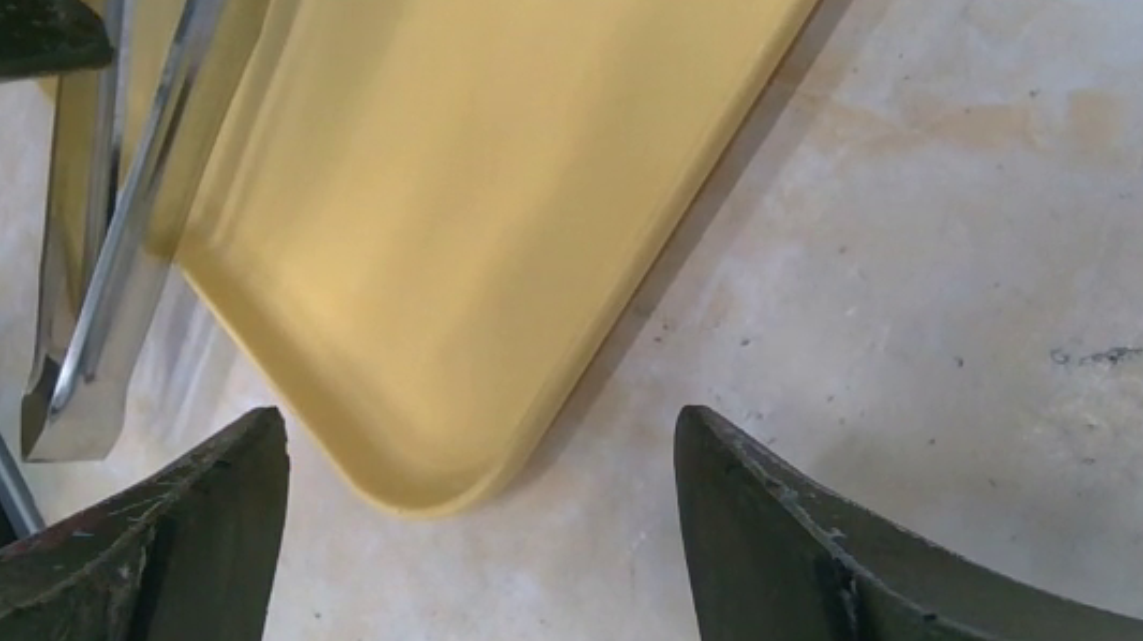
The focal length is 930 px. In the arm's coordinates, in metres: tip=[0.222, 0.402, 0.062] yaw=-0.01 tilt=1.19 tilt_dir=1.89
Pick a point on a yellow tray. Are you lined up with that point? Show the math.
Yellow tray: pixel (528, 37)
Spot straight below the gripper: (632, 441)
Offset right in the image ≈ -0.020 m
Offset up in the image ≈ 0.091 m
Image right, in the arm's axes = (cos(yaw), sin(yaw)) = (cos(-0.01), sin(-0.01)) = (1.000, -0.010)
Image up, in the arm's axes = (-sin(yaw), cos(yaw)) = (0.010, 1.000)
Move = offset right × image right + offset up × image up = -0.020 × (1.000, -0.010) + 0.091 × (0.010, 1.000) = (-0.019, 0.091) m
Target = tip + move = (0.222, 0.402) + (-0.019, 0.091) = (0.203, 0.493) m
Distance to move = √((-0.019)² + 0.091²) = 0.093 m
Lined up (within 0.02 m)? 0.093 ≥ 0.02, so no
